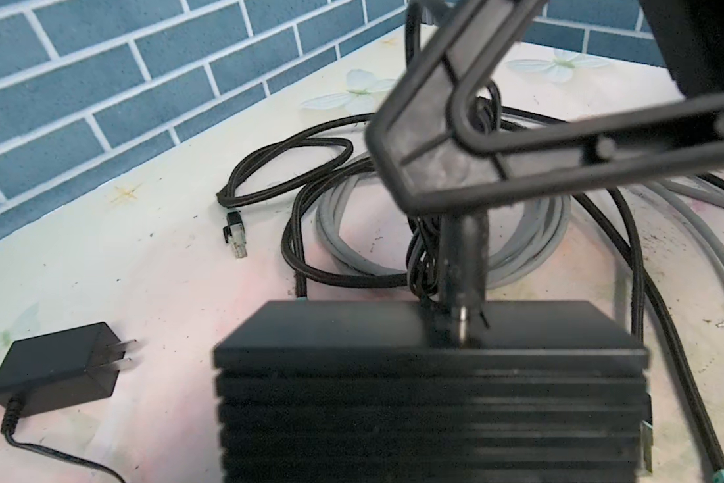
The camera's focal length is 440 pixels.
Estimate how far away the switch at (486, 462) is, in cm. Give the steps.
Actual size ≈ 6.3 cm
Opposite edges: (222, 462), (640, 462)
Size in pixels = 640 - 222 = 418 px
Distance = focal length · actual size / size in pixels = 440 · 6.3 / 418 = 6.6 cm
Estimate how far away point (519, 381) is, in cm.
6.5
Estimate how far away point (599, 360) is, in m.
0.06
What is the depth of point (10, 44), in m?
0.35
